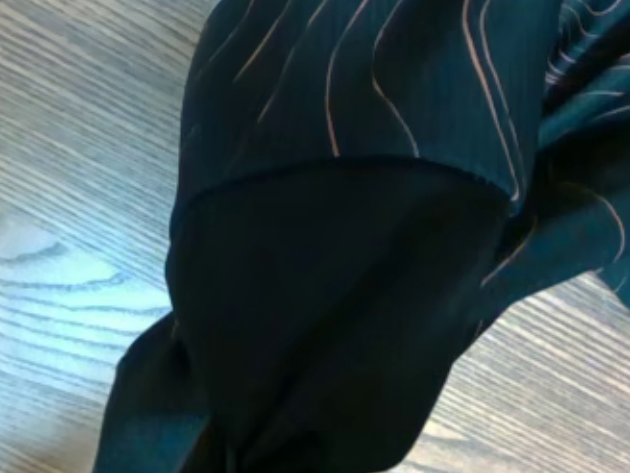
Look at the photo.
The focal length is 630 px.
From the camera's point of view, is the point at column 536, row 450 more than 19 centimeters away? Yes.
Give me the direct distance from the point at column 433, row 72 to the point at column 613, row 200. Roughly 9.1 centimeters.
Estimate how far from the lens the point at column 433, row 72 is. Roughly 20.0 centimeters.
